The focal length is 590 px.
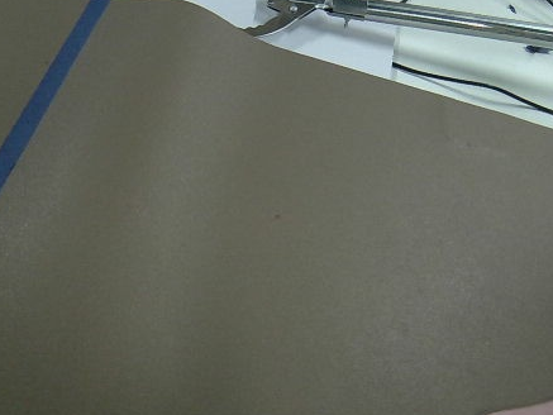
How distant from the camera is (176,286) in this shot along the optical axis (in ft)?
0.77

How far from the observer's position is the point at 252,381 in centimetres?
22.0

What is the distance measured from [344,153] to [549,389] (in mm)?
141

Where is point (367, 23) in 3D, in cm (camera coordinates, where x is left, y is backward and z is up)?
(-8.2, -54.5, 16.7)

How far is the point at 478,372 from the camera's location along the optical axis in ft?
0.80

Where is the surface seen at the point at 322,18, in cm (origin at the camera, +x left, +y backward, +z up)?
(-4.0, -53.3, 16.8)

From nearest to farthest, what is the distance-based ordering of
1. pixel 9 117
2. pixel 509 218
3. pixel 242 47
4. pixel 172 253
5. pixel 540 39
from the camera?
pixel 172 253, pixel 9 117, pixel 509 218, pixel 242 47, pixel 540 39

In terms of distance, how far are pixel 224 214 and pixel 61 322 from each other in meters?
0.08

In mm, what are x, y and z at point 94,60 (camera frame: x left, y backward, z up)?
(93, -300, 75)

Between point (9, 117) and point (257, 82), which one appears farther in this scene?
point (257, 82)

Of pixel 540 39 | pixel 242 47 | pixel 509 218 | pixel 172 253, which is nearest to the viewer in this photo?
pixel 172 253

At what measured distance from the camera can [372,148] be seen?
30.8cm

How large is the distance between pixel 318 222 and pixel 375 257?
3.0 centimetres

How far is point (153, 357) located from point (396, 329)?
0.10m

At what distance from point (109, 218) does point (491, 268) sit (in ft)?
0.58

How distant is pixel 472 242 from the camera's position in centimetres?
28.5

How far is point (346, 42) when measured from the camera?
523 millimetres

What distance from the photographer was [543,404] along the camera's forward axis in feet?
0.80

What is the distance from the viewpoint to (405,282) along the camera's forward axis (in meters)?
0.26

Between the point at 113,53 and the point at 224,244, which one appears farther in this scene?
the point at 113,53

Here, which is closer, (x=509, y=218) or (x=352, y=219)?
(x=352, y=219)

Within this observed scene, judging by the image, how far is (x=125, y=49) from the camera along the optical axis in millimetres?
309

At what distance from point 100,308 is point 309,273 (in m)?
0.09
